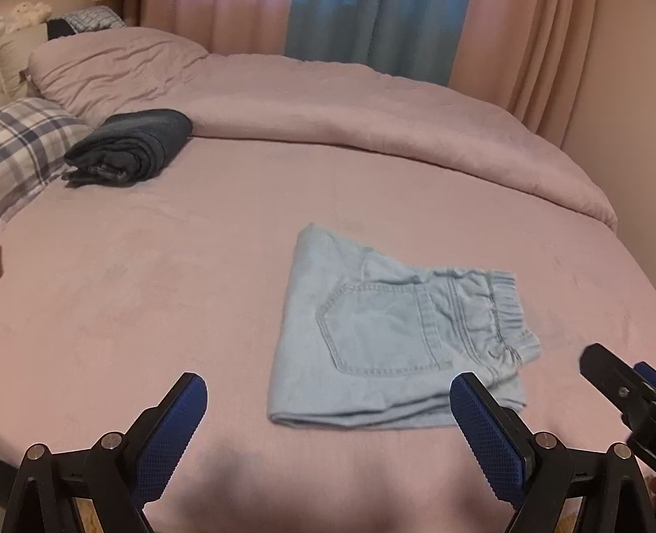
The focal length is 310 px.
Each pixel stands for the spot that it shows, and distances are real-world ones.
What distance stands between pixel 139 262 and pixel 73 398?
0.180m

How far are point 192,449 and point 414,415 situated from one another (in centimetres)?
17.5

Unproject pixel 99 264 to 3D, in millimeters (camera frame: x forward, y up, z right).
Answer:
(314, 7, -282)

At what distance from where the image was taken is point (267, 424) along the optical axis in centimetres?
21.4

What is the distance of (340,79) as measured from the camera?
3.108 feet

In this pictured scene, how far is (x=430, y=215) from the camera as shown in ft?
1.585

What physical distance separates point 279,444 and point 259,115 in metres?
0.623

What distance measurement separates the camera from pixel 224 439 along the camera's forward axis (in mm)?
199

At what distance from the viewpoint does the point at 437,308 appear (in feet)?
0.946

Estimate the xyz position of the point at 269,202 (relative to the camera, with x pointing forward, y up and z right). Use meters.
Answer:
(0.450, 0.095, -0.085)

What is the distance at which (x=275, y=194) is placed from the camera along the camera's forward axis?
1.535 feet

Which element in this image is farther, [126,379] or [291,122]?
[291,122]

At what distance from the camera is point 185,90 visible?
0.734 metres

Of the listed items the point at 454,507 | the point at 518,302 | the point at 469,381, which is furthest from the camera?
the point at 518,302

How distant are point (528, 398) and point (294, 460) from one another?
0.235 m

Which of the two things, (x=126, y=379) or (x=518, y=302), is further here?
(x=518, y=302)

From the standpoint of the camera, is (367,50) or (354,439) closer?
(354,439)

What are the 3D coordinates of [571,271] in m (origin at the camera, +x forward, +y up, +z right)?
(0.433, -0.001, 0.430)

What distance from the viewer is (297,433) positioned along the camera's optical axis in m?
0.212

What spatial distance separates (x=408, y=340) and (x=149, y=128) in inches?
21.40

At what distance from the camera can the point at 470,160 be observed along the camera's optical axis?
635 mm

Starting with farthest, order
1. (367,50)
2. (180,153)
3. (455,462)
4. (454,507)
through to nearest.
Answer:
(367,50) > (180,153) > (455,462) > (454,507)

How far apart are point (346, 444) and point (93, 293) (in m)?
0.307
